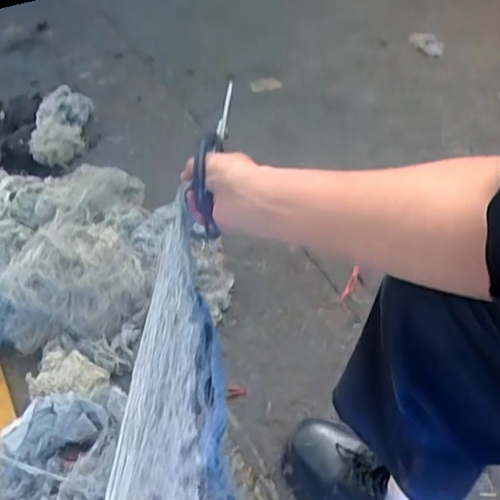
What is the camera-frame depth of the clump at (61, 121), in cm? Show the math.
Opposite edges: (66, 85), (44, 165)
True span parallel to the image plane: about 21.2 cm
Span in the image = sqrt((66 - 44)^2 + (165 - 85)^2) = 83 px
Focal length: about 540 px
Depth = focal length * true span / span in the image = 540 * 21.2 / 83 = 137.9 cm
